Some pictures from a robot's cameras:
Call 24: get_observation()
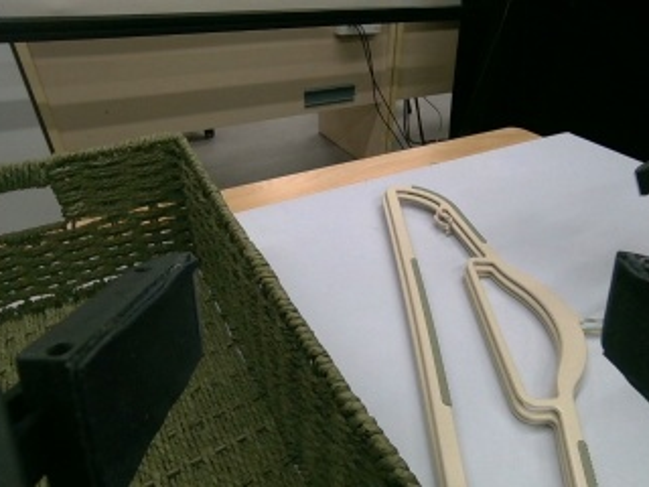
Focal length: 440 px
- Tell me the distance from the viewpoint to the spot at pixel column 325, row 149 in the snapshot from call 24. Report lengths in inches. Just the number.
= 83.9
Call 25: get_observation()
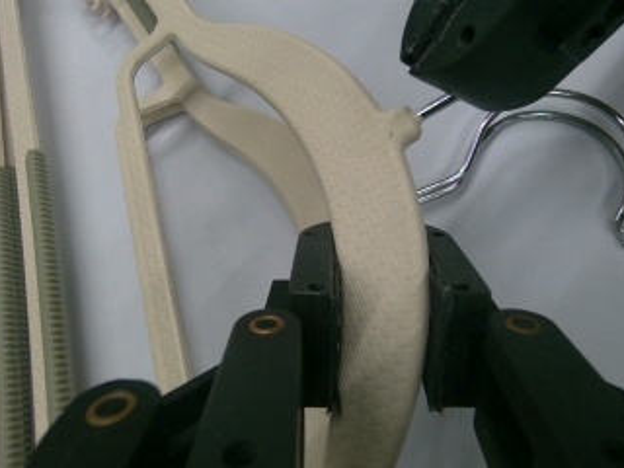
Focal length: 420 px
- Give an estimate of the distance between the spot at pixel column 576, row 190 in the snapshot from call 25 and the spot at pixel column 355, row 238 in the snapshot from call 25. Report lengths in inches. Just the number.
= 3.3
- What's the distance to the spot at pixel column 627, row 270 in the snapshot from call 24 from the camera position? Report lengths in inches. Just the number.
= 3.2
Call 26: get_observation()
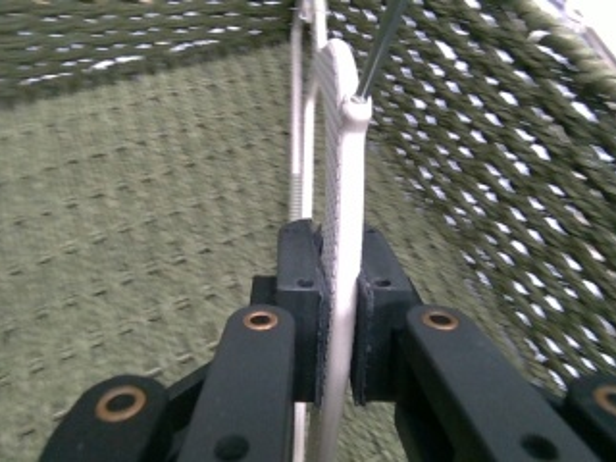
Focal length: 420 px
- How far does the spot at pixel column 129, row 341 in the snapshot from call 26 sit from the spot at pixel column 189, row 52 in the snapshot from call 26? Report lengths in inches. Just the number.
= 7.3
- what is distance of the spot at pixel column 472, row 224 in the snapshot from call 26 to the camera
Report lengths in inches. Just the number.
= 8.3
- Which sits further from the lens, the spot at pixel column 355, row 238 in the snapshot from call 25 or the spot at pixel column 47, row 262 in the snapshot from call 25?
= spot at pixel column 47, row 262 in the snapshot from call 25
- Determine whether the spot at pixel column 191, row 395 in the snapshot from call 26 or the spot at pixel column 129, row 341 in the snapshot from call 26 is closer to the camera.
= spot at pixel column 191, row 395 in the snapshot from call 26
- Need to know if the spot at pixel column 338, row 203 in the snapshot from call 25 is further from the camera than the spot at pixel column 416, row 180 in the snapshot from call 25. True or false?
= false
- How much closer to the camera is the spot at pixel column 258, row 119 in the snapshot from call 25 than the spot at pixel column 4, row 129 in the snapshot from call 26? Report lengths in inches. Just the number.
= 2.8
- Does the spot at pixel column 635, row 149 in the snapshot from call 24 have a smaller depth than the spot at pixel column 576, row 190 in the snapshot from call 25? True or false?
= false
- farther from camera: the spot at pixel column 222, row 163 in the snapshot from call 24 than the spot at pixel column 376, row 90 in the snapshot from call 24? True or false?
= true
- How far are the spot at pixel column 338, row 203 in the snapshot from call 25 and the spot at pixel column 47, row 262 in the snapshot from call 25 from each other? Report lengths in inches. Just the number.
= 4.8
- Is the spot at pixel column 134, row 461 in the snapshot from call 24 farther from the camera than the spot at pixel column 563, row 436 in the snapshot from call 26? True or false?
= true
